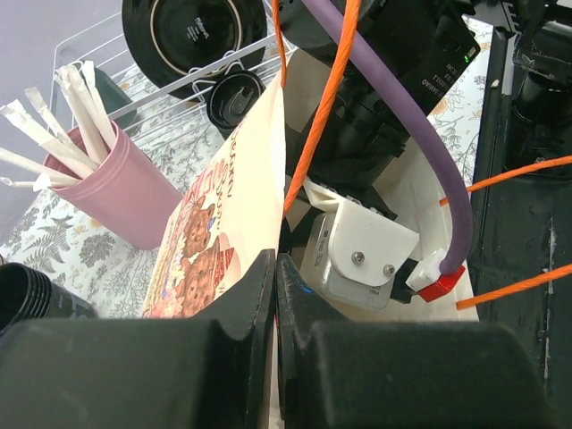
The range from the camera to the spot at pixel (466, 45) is 19 cm.
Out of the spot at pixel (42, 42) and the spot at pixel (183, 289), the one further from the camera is the spot at pixel (42, 42).
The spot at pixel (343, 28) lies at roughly 12 cm from the camera.
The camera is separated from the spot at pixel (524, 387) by 3 cm.
